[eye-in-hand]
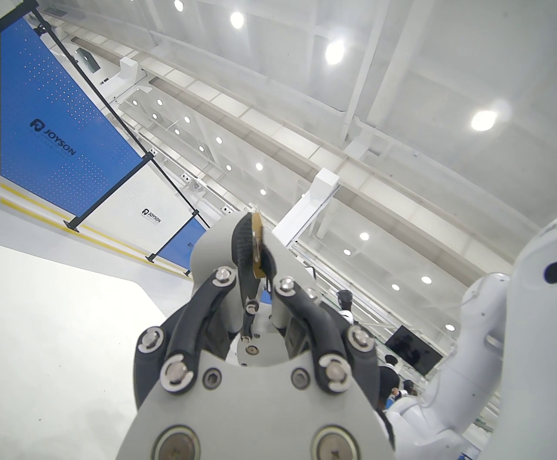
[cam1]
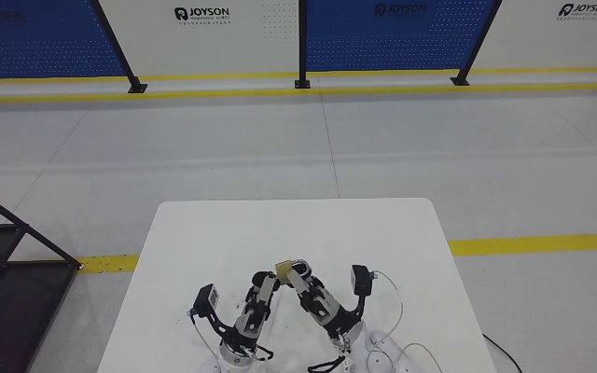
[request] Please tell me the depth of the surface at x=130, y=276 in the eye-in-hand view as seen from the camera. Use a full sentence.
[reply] From where the picture was taken, the surface at x=130, y=276 in the eye-in-hand view is about 2.33 metres away.
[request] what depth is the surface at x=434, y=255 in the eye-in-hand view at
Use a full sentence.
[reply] The camera sees the surface at x=434, y=255 in the eye-in-hand view at a depth of 4.46 metres.
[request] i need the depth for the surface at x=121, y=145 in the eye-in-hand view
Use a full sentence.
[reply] The surface at x=121, y=145 in the eye-in-hand view lies at roughly 2.05 metres from the camera.
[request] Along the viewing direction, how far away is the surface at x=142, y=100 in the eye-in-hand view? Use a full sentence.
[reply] The camera sees the surface at x=142, y=100 in the eye-in-hand view at a depth of 7.19 metres.
